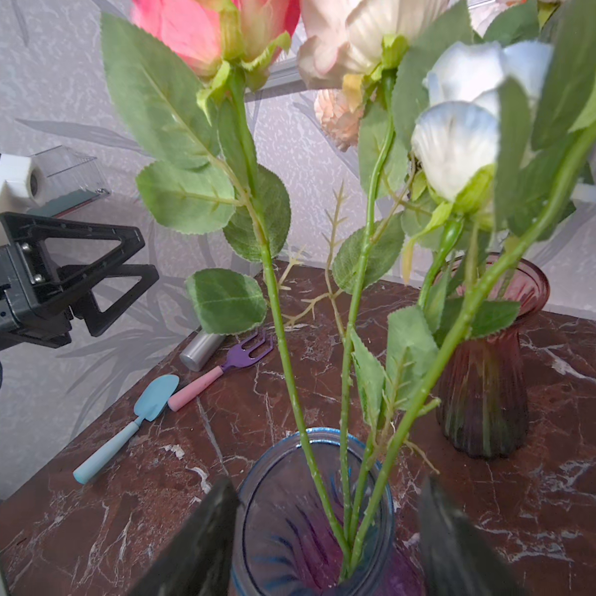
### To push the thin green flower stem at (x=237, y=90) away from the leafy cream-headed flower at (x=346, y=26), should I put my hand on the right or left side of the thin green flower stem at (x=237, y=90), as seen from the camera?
right

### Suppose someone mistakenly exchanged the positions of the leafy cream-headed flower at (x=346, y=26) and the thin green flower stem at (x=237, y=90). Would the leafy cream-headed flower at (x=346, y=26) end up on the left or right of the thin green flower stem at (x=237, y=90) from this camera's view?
left

